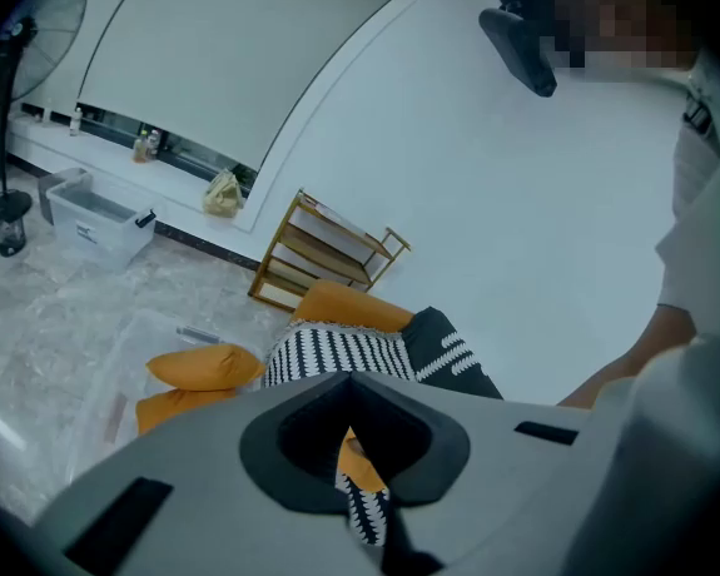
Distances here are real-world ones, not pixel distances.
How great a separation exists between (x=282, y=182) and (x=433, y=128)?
1.021 metres

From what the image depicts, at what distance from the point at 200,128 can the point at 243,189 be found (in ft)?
1.629

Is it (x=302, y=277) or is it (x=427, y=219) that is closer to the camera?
(x=427, y=219)

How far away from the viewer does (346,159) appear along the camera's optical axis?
0.974m

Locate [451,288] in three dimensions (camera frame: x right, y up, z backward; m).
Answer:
(0.490, -0.006, -0.968)

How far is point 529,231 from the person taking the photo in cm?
71.6

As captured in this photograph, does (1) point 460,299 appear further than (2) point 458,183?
No

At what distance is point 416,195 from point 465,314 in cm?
86.7

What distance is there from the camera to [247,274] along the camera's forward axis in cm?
118.7

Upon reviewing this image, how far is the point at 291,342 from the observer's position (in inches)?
26.15

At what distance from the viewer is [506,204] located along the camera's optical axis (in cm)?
82.4

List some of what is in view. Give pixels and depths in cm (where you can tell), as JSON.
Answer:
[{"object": "clear plastic bin", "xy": [100, 221]}, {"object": "wooden rack", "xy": [324, 252], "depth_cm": 116.6}, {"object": "fan", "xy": [18, 58]}]

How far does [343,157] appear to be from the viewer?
962 millimetres

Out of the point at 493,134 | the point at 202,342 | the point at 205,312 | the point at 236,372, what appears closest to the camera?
the point at 236,372

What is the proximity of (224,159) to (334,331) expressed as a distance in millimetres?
1367

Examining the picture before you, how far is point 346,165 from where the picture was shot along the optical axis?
99.9 cm

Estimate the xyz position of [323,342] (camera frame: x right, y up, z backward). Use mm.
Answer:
(-131, -200, -674)

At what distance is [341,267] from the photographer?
116.1 cm
